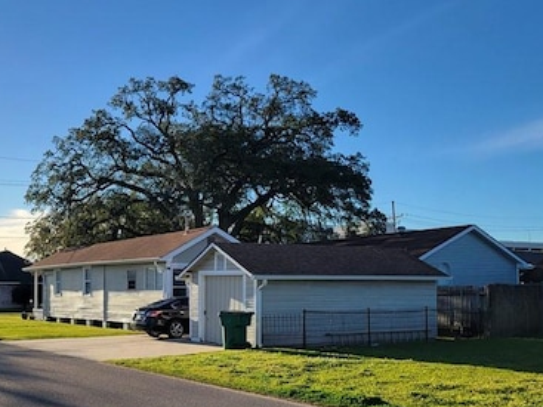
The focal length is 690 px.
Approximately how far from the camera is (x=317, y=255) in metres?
22.9

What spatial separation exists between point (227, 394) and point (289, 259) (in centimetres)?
1030

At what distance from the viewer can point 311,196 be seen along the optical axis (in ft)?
148

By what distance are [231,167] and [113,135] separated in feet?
28.1

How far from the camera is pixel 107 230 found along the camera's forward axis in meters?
45.1

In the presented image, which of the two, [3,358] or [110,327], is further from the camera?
[110,327]

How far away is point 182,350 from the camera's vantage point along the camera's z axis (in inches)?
778

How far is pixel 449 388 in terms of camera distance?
39.1ft

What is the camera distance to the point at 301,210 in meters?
46.7

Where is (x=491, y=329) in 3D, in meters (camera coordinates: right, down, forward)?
(7.67, 4.42, 24.71)

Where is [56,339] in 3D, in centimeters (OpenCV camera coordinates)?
(-770, 487, 2399)

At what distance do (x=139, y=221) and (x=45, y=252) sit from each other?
265 inches

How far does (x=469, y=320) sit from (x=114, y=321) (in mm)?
15372

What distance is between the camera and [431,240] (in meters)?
32.9

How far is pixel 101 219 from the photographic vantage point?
4457 cm

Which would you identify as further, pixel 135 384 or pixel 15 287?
pixel 15 287

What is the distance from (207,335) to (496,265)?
56.8ft

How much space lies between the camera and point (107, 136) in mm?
45265

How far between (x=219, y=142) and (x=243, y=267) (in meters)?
23.4

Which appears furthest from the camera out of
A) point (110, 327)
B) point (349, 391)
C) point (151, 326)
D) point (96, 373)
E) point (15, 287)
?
point (15, 287)

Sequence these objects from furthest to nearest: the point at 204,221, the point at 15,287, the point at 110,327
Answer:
the point at 15,287, the point at 204,221, the point at 110,327

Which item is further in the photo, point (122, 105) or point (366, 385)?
point (122, 105)

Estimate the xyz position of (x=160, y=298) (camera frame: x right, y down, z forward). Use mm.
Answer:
(-4537, 3864, 27819)
